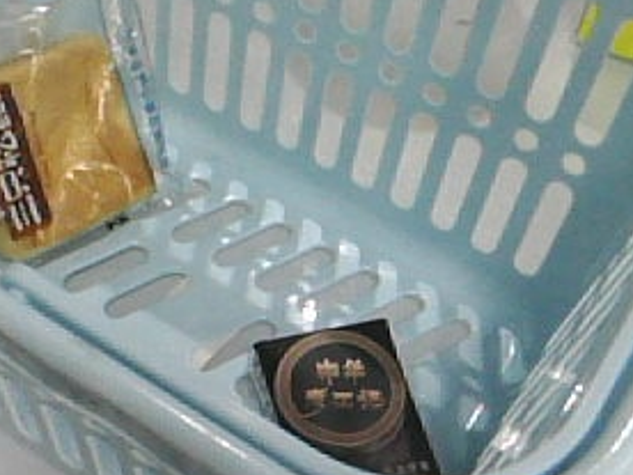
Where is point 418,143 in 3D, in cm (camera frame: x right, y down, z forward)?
(3.9, -3.6, 44.9)

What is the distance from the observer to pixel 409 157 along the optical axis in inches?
17.93

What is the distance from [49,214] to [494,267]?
181mm

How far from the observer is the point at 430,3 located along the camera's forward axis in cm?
40.3

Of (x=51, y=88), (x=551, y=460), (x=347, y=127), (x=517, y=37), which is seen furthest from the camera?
(x=347, y=127)

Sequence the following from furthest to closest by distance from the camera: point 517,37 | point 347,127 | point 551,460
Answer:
point 347,127 → point 517,37 → point 551,460

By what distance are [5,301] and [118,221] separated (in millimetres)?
234

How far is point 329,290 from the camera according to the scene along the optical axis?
475mm

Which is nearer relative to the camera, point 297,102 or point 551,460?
point 551,460

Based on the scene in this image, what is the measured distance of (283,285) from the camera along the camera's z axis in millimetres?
474

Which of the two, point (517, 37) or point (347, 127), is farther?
point (347, 127)

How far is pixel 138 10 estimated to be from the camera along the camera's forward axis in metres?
0.48

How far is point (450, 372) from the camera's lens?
18.04 inches

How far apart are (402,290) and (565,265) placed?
70 millimetres

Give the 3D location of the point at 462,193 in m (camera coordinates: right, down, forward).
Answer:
(0.057, -0.017, 0.453)

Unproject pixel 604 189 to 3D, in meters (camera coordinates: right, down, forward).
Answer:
(0.099, -0.016, 0.408)

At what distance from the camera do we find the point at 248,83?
477 millimetres

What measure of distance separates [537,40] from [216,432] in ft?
0.68

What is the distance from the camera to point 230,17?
45.7cm

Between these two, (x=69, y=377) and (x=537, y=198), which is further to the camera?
(x=537, y=198)

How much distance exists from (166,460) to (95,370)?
0.084 ft

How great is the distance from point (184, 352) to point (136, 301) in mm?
31

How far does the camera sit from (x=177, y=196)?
497 millimetres
